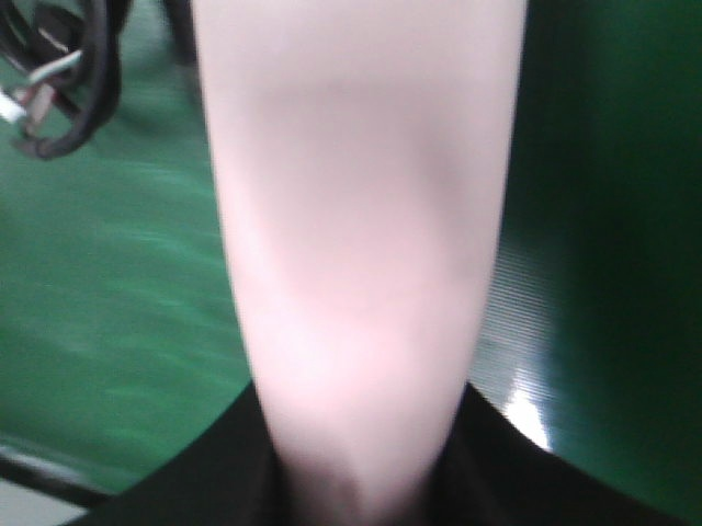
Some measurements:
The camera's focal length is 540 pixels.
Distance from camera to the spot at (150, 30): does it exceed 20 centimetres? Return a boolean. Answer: false
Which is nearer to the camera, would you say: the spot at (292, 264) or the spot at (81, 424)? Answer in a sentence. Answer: That would be the spot at (292, 264).
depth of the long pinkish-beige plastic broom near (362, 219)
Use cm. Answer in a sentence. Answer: I'd say 7.5 centimetres.
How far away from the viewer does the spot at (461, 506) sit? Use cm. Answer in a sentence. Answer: I'd estimate 7.5 centimetres.
